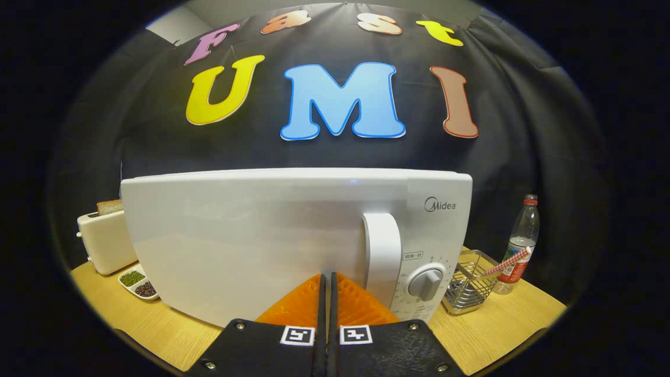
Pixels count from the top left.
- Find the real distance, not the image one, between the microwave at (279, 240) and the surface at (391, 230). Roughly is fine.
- Around 8 cm.
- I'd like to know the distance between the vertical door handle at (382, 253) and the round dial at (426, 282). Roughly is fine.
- About 7 cm.
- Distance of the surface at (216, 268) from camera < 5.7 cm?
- Nope.
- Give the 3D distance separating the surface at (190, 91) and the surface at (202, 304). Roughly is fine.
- Somewhere around 78 cm.
